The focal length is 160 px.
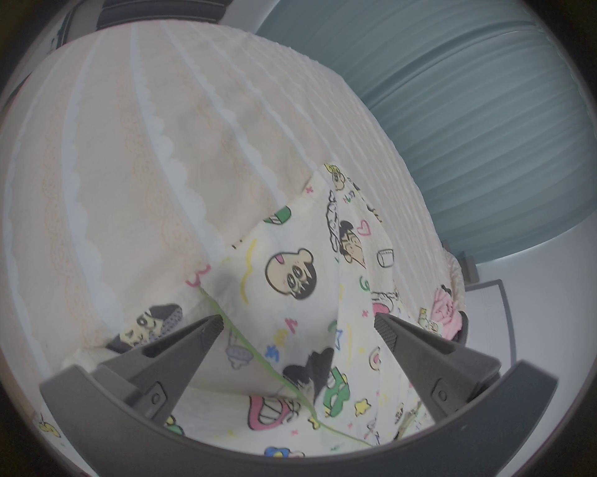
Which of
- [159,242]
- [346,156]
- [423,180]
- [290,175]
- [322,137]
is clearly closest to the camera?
[159,242]

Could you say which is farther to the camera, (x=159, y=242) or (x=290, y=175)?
(x=290, y=175)

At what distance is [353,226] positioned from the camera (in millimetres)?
204

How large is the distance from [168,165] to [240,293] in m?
0.109

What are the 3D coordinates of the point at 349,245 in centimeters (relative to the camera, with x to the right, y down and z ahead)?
(6.1, 0.8, 18.8)

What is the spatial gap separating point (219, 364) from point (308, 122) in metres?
0.325

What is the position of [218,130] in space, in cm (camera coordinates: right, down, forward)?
(-7.7, -10.5, 13.0)

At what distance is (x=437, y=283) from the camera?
0.518 metres

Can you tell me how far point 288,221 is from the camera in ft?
0.481

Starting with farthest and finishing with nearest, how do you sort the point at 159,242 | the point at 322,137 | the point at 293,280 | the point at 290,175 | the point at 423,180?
the point at 423,180
the point at 322,137
the point at 290,175
the point at 293,280
the point at 159,242

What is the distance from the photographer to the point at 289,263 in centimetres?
12.5

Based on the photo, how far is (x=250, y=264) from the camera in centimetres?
11.1

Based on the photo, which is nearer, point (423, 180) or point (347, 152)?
point (347, 152)

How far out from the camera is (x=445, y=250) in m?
1.000

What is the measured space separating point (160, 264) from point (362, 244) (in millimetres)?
209

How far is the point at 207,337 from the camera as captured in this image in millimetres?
73

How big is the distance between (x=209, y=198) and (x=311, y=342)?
129mm

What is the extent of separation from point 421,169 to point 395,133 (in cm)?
34.6

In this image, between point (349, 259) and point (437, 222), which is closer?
point (349, 259)

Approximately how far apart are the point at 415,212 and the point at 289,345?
0.669m

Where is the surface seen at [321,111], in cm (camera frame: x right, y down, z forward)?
(5.3, -27.8, 29.7)

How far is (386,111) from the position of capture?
943 millimetres

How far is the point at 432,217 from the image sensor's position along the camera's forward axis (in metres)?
1.164
